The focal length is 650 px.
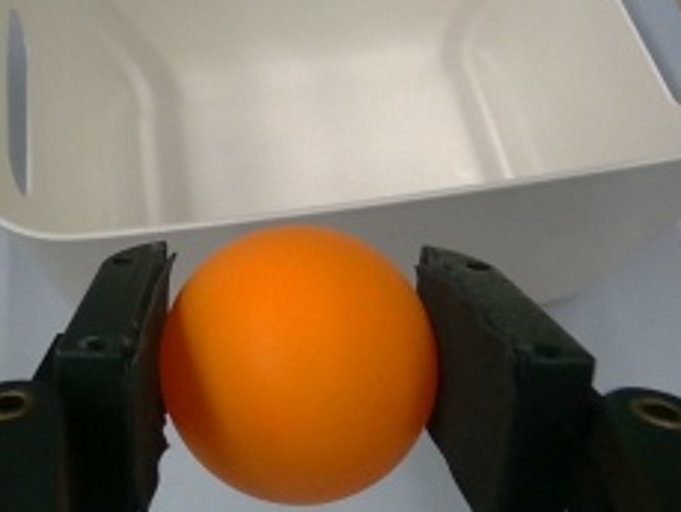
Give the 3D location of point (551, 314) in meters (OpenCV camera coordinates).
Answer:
(0.099, 0.028, 0.332)

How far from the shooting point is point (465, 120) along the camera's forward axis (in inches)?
14.94

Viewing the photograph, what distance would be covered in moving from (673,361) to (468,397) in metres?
0.287

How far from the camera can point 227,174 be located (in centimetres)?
34.5

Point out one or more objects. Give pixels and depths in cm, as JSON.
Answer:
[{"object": "ball", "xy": [298, 361], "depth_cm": 7.7}]

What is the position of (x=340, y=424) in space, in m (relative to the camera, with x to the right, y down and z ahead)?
(0.000, 0.020, 0.078)

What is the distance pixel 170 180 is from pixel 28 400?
0.287m

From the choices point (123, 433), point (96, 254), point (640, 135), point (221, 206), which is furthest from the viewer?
point (221, 206)

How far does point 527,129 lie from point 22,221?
270 mm

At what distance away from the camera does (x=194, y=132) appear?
1.150 feet

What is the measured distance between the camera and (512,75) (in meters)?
0.377

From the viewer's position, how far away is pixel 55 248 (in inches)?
6.38

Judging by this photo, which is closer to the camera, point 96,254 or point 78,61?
point 96,254

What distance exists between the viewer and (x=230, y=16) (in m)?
0.337

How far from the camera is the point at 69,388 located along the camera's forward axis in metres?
0.067

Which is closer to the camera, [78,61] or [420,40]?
[78,61]

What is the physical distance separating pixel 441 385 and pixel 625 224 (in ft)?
0.557

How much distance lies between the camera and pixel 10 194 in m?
0.192
